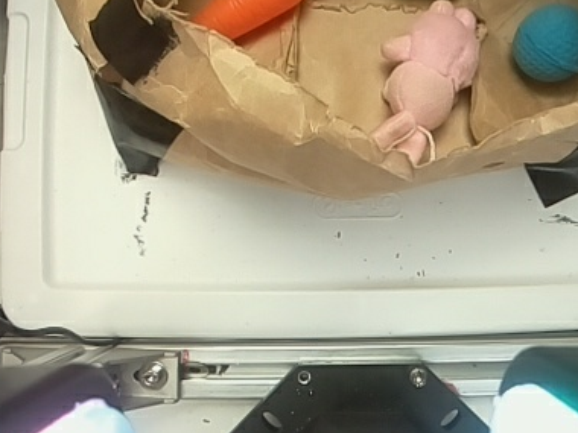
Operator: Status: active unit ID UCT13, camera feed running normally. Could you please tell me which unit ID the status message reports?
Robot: UCT13
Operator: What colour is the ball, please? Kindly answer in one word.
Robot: Blue
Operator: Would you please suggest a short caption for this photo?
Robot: Toys in a brown paper container
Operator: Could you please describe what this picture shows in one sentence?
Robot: A crumpled brown paper container holding a pink plush toy, a blue ball and an orange object sits on a white plastic surface, with black tape at its sides and a metal rail and dark gripper parts along the bottom of the view.
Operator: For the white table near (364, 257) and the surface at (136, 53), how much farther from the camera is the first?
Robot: approx. 0.111 metres
